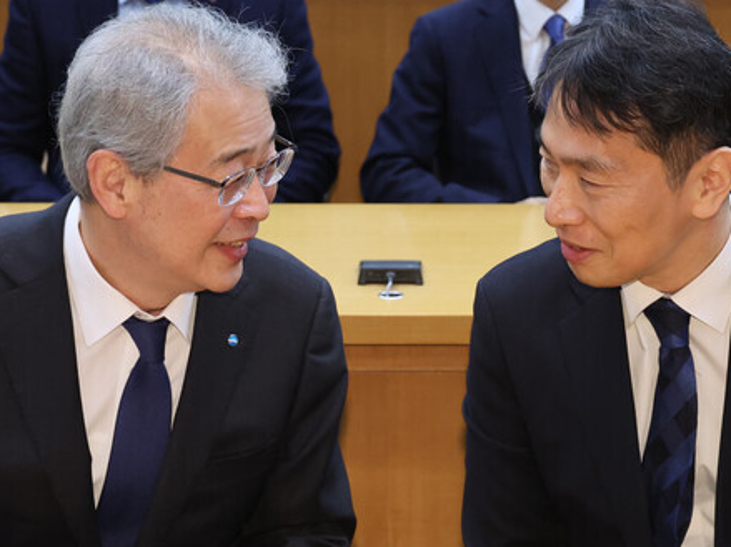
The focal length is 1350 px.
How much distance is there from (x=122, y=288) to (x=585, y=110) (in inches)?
26.1

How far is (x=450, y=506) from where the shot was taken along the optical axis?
7.61 feet

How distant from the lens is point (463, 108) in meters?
3.38

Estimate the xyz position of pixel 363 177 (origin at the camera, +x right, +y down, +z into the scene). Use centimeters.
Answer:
(0, -25, 346)

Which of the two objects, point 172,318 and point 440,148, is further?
point 440,148

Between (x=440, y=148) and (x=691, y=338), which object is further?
(x=440, y=148)

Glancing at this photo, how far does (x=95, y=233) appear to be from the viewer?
5.96 ft

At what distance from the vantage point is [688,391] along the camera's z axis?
1767 mm

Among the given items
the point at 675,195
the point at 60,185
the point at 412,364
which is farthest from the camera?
the point at 60,185

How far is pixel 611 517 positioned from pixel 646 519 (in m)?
0.05

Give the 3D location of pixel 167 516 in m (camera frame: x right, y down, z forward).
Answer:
(-0.26, 0.32, 1.79)

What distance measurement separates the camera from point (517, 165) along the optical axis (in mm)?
3350

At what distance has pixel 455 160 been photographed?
11.3 ft

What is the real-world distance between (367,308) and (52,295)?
613 mm

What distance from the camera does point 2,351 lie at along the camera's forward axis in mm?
1775

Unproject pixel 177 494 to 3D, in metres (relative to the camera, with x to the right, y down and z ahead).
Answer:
(-0.25, 0.29, 1.80)

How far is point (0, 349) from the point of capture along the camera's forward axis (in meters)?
1.78

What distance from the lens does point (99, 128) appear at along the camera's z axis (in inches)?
66.8

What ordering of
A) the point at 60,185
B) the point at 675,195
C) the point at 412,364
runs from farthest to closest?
the point at 60,185, the point at 412,364, the point at 675,195

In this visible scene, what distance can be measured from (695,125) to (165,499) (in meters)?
0.84

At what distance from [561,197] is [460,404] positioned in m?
0.72

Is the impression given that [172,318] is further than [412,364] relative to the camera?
No

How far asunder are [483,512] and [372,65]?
233 cm
